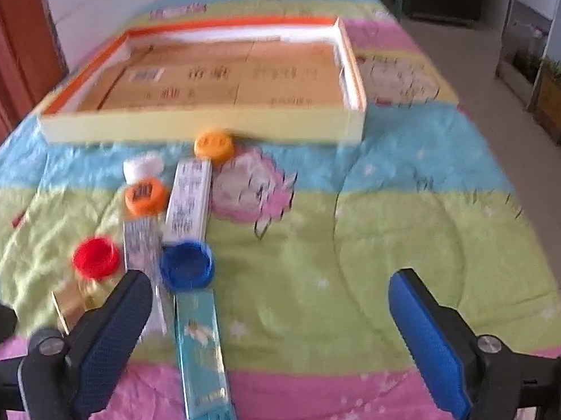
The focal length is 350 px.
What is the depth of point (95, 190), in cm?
25.0
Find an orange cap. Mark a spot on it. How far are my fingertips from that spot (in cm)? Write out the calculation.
Where the fingertips would meet: pixel (275, 274), depth ~ 12.9 cm
Orange cap: pixel (213, 145), depth ~ 26.2 cm
Forward = object depth - fingertip depth = 26.2 - 12.9 = 13.3 cm
Right of the fingertips ~ -4.6 cm
Down from the fingertips ~ -6.2 cm
Total distance = sqrt(forward**2 + right**2 + down**2) = sqrt(13.3**2 + (-4.6)**2 + (-6.2)**2) = 15.4 cm
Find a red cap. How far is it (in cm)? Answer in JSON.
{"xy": [96, 257], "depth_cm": 19.9}
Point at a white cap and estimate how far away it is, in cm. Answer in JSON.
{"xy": [141, 167], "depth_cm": 24.1}
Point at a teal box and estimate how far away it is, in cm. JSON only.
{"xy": [204, 360], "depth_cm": 14.8}
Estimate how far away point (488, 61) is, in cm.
161.9
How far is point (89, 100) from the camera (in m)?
0.35
